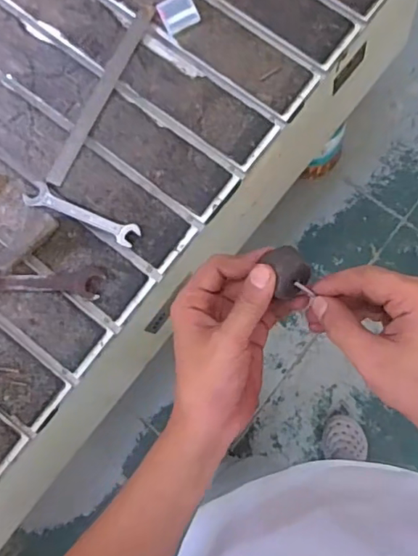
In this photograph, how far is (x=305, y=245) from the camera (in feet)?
5.007

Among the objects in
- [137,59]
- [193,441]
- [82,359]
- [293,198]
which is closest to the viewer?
[193,441]

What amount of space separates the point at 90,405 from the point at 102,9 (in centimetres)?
72.0

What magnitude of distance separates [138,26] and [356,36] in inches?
13.57

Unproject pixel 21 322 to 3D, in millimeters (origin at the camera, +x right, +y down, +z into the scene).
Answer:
(-282, 71, 831)

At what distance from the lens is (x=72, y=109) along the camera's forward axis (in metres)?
0.889

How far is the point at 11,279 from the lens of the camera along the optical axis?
83.5cm

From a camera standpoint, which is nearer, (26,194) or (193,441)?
(193,441)

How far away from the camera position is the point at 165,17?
0.880m

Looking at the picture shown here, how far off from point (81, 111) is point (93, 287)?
28.5 centimetres

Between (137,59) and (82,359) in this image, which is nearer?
(82,359)

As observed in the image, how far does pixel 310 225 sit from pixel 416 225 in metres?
0.305

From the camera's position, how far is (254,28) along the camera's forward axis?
2.827ft

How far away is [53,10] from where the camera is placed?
92.9 centimetres

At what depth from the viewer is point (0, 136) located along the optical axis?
904 millimetres

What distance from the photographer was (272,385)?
4.815 ft

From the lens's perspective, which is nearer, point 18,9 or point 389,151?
point 18,9

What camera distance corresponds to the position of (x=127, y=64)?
885mm

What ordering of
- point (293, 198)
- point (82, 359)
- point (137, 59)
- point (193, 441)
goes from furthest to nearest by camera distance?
point (293, 198) → point (137, 59) → point (82, 359) → point (193, 441)

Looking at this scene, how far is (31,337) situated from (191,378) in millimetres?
536

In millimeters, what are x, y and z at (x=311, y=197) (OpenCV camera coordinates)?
(303, -231, 1544)

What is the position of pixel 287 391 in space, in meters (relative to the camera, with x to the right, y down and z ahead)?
(0.225, 0.325, 1.469)

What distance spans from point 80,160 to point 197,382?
60.6cm
